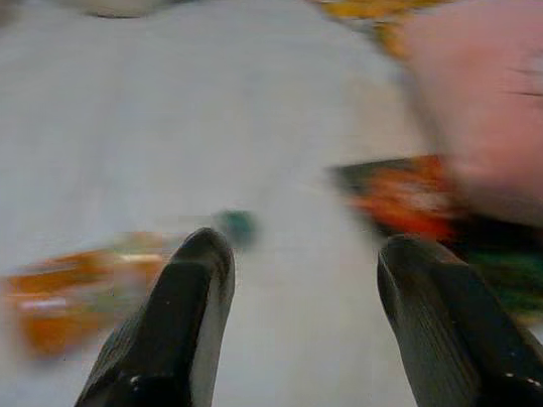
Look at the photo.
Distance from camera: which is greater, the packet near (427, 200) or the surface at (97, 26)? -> surface at (97, 26)
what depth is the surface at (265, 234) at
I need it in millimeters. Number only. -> 353
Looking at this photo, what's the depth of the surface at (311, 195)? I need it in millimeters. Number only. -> 394
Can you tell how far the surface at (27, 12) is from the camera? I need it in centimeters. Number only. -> 94.9
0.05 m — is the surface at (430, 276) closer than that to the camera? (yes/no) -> No.
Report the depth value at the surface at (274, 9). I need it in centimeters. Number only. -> 95.2
